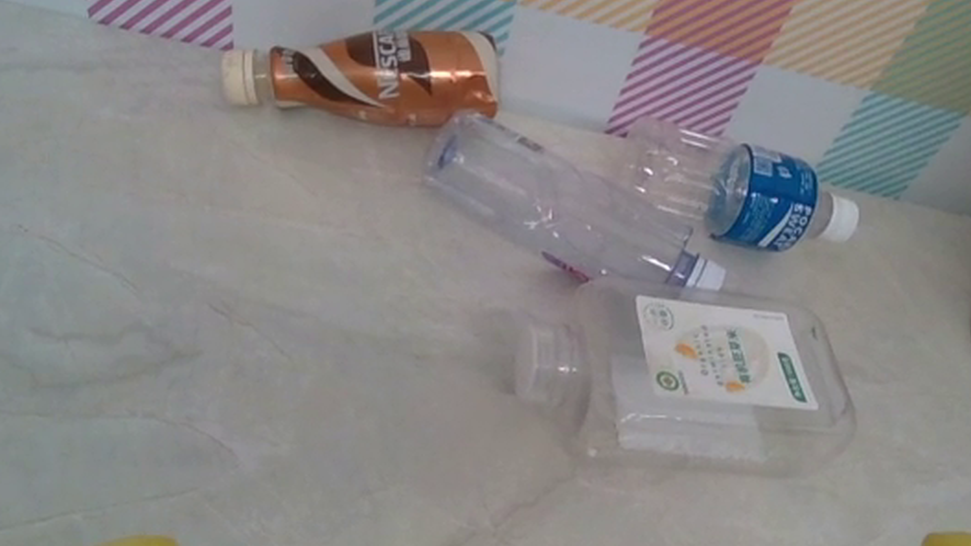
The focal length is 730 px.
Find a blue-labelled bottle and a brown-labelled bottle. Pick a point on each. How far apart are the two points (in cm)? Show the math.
Blue-labelled bottle: at (747, 195), depth ~ 44.3 cm
Brown-labelled bottle: at (359, 74), depth ~ 42.7 cm
Offset across the image ~ 24.5 cm
Depth offset = 44.3 - 42.7 = 1.6 cm
Straight-line distance = sqrt(offset across the image**2 + depth offset**2) = sqrt(24.5**2 + 1.6**2) = 24.6 cm
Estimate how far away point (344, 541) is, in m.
0.301
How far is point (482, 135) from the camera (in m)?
0.408
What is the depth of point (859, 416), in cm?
42.4
